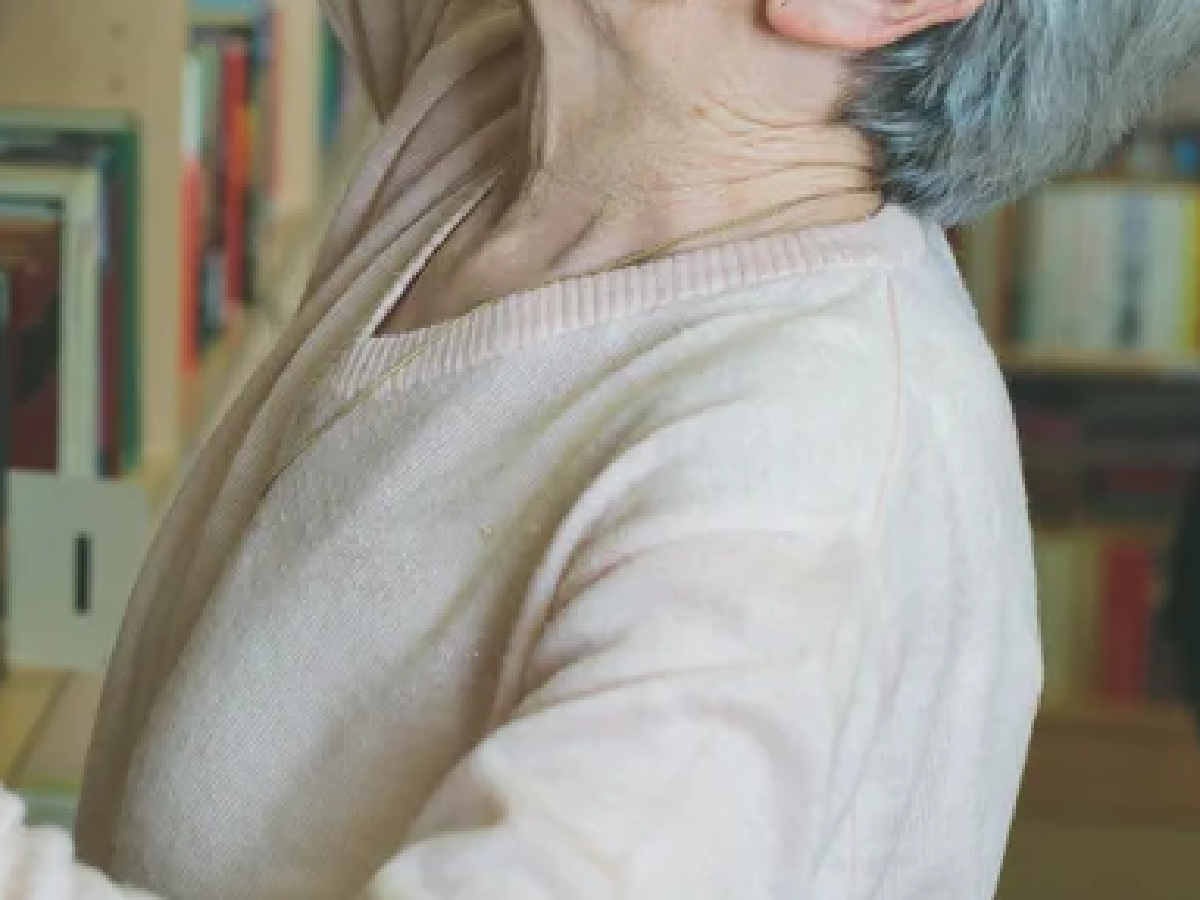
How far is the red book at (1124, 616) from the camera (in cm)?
398.2
